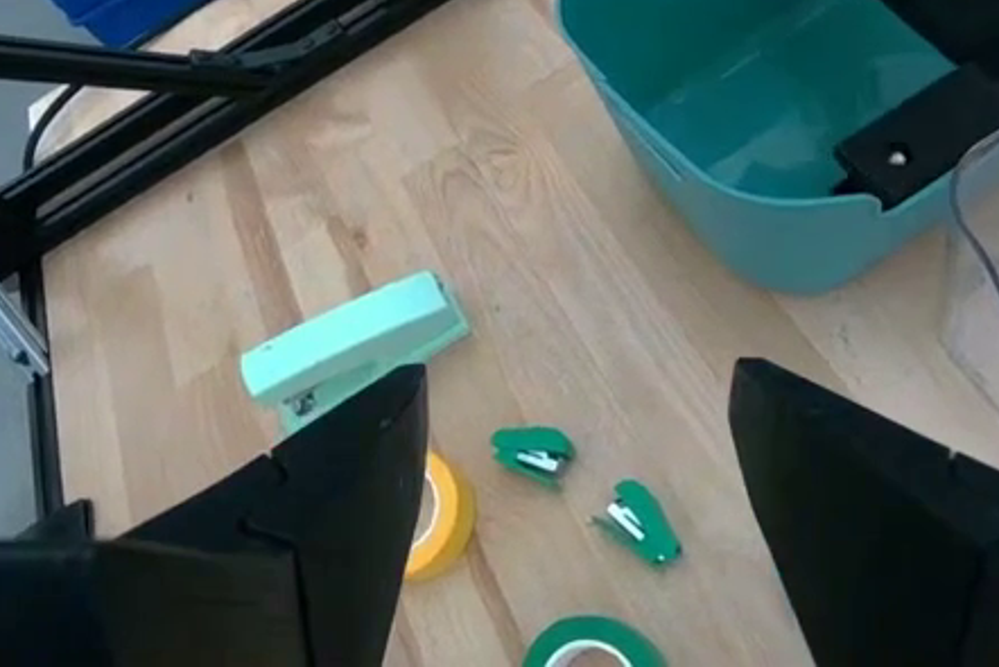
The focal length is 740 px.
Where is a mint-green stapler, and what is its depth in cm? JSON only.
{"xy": [401, 324], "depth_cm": 38.6}
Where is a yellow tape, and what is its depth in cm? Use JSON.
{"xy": [446, 534], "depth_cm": 34.2}
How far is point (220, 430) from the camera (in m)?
0.436
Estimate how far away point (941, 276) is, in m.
0.350
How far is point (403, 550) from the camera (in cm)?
9.0
